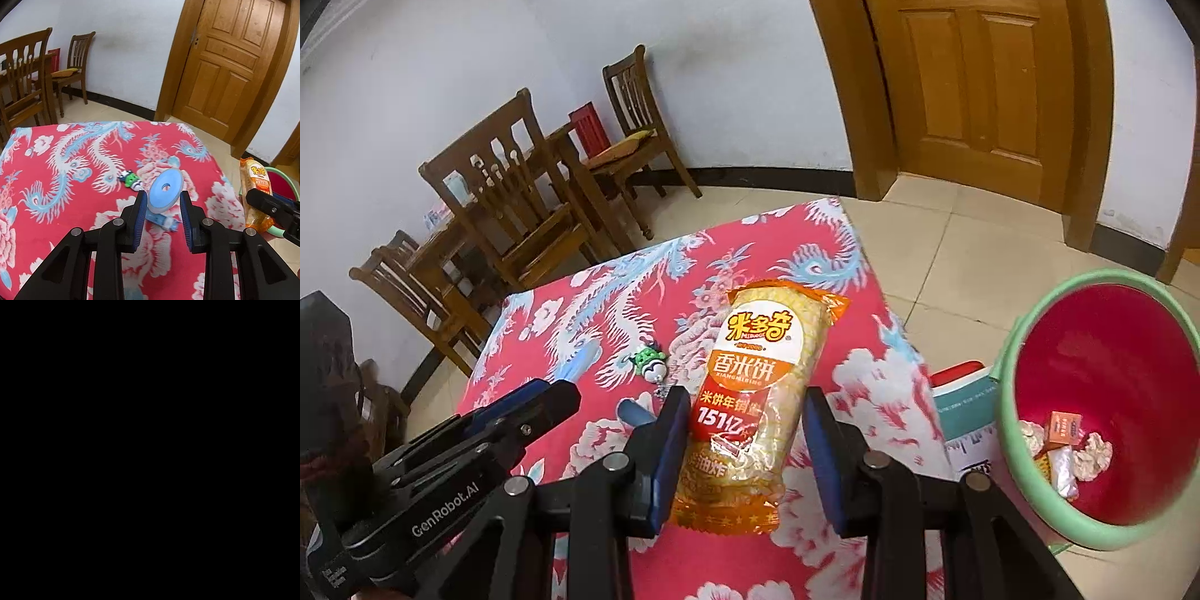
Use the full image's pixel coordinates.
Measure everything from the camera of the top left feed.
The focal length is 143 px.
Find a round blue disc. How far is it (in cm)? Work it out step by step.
Position in the image: (166, 192)
Endpoints: (153, 212), (177, 168)
Size in the image = sqrt((177 - 153)^2 + (212 - 168)^2) = 50 px
Actual size: about 5.0 cm
Depth = focal length * actual size / size in the image = 143 * 5.0 / 50 = 14.3 cm
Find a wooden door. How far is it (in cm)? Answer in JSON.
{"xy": [228, 69], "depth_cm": 108.4}
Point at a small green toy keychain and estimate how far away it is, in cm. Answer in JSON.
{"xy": [131, 181], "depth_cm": 22.8}
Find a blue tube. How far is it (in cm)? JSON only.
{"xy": [161, 220], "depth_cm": 19.7}
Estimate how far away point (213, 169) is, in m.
0.318
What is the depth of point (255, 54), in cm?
85.6
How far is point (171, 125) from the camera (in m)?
0.423
